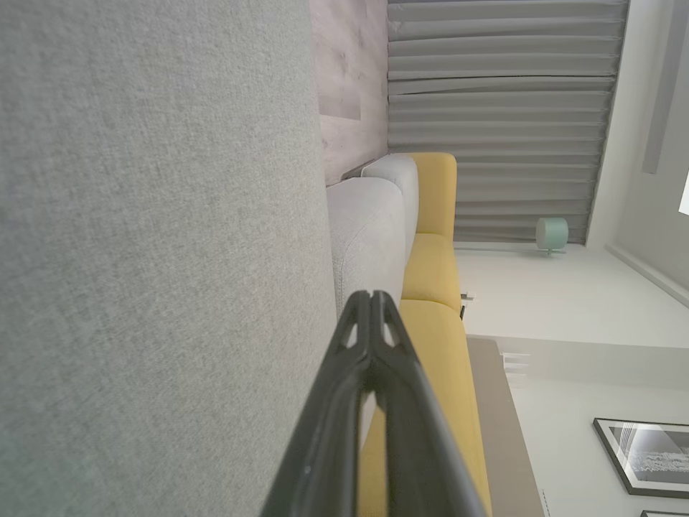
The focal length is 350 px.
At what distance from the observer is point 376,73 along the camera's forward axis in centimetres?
275.3

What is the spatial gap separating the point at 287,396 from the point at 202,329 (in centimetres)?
12.3

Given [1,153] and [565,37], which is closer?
[1,153]

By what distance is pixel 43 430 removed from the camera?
10.7 centimetres

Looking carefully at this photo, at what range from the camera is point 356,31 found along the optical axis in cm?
204.7

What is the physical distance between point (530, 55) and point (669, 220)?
5.979ft

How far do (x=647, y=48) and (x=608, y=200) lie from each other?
1305mm

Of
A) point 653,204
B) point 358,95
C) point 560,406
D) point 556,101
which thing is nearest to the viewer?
point 560,406

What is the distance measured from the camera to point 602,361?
182.4 centimetres

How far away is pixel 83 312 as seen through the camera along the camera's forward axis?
12.0cm

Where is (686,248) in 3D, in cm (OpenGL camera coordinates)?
(251.4, 8.3, -234.2)

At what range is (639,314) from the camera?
2.058 metres

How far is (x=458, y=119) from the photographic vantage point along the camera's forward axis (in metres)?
3.331

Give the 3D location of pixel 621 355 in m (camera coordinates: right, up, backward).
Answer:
(1.537, -0.534, -1.787)

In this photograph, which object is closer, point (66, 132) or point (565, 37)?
point (66, 132)

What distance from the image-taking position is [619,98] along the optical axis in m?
2.922

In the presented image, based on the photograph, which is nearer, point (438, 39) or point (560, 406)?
point (560, 406)

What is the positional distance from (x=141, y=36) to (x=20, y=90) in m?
0.058

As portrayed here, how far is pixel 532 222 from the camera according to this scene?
346.0 cm

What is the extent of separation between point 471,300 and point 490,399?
97.8 centimetres

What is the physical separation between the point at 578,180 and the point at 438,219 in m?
1.638

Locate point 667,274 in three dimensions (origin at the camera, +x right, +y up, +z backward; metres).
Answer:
(2.528, -0.122, -2.512)

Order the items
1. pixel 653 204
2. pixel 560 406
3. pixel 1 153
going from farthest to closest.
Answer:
pixel 653 204 → pixel 560 406 → pixel 1 153
